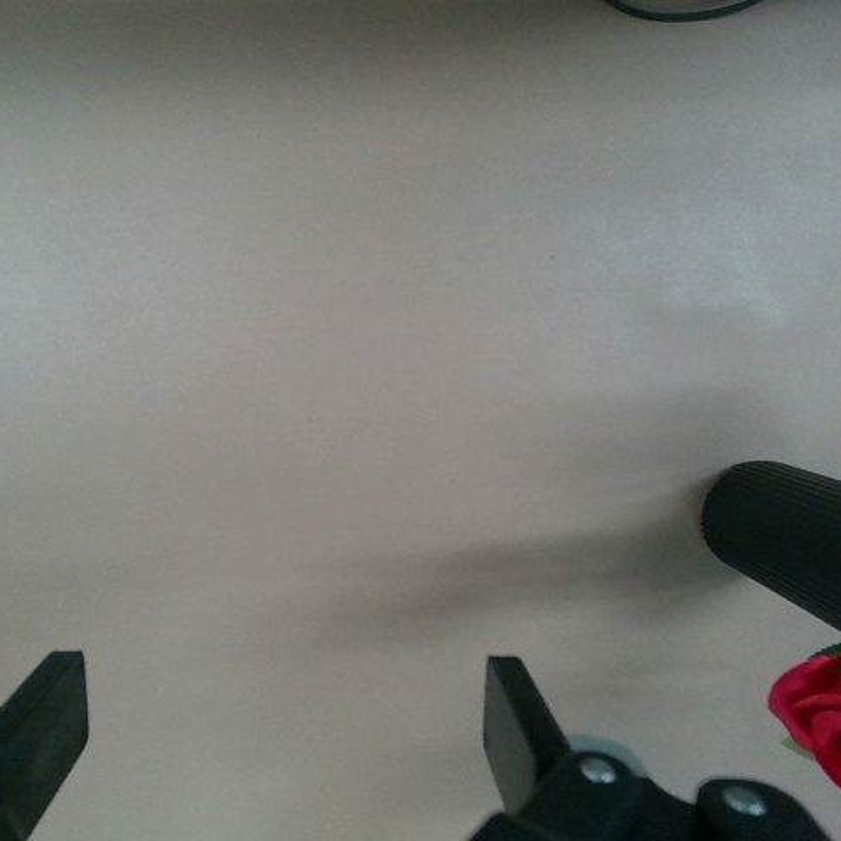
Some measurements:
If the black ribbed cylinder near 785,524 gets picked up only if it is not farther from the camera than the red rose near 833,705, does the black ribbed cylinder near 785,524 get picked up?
no
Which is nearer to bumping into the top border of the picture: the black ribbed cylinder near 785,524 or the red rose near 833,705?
the black ribbed cylinder
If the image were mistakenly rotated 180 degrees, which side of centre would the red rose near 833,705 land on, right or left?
left
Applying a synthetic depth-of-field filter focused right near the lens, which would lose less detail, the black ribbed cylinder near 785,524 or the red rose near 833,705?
the red rose
